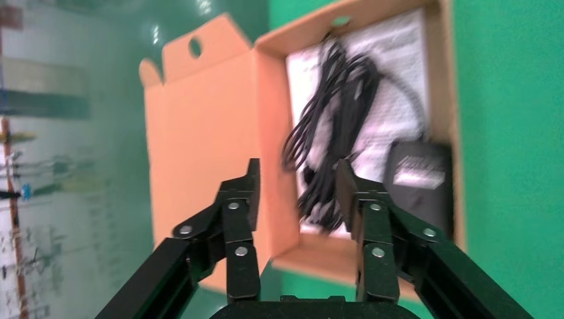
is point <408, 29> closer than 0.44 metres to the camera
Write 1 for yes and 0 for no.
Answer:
1
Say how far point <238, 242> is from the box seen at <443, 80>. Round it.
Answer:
0.22 metres
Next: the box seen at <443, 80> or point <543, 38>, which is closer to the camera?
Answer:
point <543, 38>
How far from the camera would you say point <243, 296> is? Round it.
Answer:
0.08 metres
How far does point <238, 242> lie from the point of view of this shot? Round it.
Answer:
0.10 metres
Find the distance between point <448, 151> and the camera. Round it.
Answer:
0.22 metres
